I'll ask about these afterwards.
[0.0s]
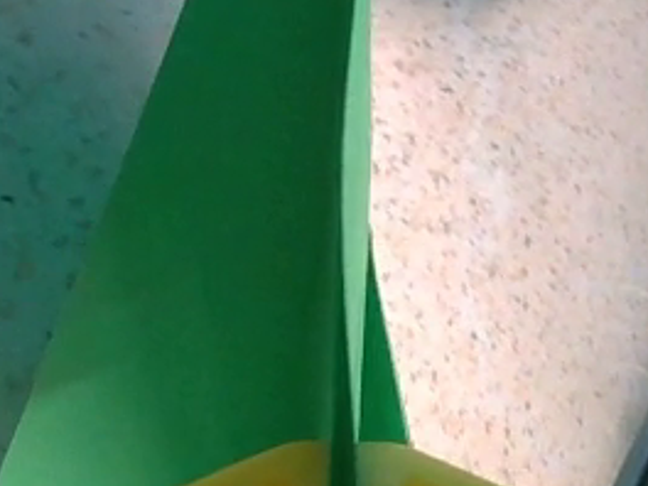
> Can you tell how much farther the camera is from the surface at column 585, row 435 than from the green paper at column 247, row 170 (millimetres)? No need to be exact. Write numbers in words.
two hundred sixty-three millimetres
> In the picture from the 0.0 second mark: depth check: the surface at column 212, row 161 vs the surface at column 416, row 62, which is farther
the surface at column 416, row 62
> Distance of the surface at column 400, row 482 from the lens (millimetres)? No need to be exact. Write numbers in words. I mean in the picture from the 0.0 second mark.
eighty-two millimetres
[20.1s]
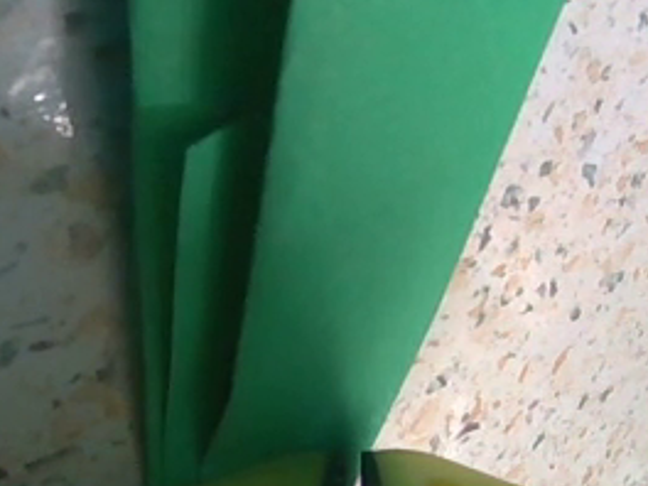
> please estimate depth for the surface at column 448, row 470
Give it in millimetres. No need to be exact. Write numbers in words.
eighty-five millimetres
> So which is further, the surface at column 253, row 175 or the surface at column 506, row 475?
the surface at column 506, row 475
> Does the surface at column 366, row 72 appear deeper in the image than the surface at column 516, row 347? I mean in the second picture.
nope
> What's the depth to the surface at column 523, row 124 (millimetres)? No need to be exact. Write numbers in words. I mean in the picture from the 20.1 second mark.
ninety-six millimetres
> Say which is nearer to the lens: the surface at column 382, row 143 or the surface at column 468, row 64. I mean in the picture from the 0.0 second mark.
the surface at column 382, row 143
